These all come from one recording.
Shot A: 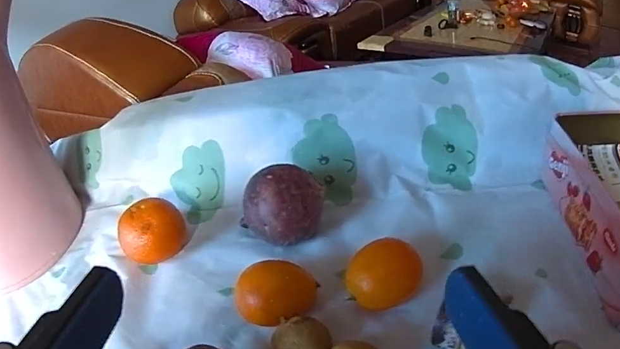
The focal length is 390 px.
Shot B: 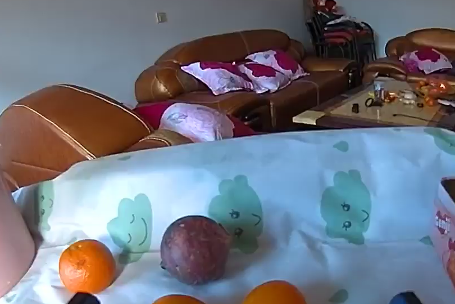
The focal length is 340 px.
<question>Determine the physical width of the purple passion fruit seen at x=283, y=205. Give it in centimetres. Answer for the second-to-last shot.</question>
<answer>4.8</answer>
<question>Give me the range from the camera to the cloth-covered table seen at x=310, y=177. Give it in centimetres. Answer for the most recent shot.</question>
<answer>27.8</answer>
